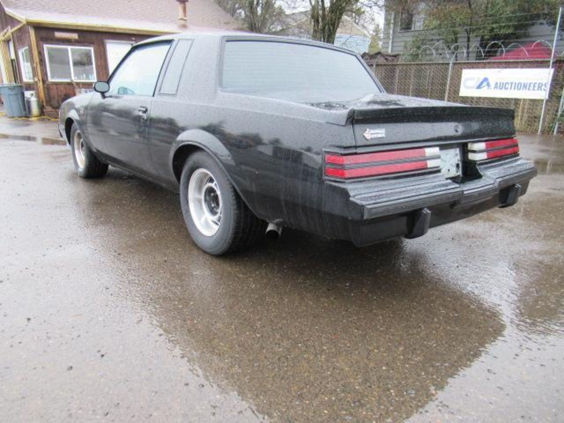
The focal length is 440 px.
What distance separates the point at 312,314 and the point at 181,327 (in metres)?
0.77

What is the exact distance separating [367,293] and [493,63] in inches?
425

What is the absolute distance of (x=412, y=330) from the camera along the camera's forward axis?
250 centimetres

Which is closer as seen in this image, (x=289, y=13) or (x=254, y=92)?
(x=254, y=92)

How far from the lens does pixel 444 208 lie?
265 cm

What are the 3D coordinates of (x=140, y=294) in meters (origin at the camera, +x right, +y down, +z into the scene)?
(-0.92, 0.54, 2.84)

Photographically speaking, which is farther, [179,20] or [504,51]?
[179,20]

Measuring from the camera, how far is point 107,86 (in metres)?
4.57

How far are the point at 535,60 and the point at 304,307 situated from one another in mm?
10696

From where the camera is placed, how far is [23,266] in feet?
10.5

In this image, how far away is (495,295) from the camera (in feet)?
9.61

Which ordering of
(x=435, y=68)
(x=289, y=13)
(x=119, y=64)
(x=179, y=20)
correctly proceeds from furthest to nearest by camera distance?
1. (x=289, y=13)
2. (x=179, y=20)
3. (x=435, y=68)
4. (x=119, y=64)

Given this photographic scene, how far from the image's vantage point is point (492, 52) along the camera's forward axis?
56.6 ft

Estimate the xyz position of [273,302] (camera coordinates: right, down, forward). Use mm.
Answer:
(-57, 579, 2771)

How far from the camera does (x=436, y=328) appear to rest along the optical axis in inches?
99.7

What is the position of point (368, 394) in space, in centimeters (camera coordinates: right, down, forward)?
(39, 84, 199)

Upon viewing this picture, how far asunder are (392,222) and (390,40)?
2113 centimetres

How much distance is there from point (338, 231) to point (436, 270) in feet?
4.15

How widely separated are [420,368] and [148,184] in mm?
4370

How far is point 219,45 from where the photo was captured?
3.38 meters

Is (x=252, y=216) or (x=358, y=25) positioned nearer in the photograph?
(x=252, y=216)

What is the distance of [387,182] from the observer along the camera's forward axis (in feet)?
7.94

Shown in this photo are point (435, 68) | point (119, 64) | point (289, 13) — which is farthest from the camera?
point (289, 13)
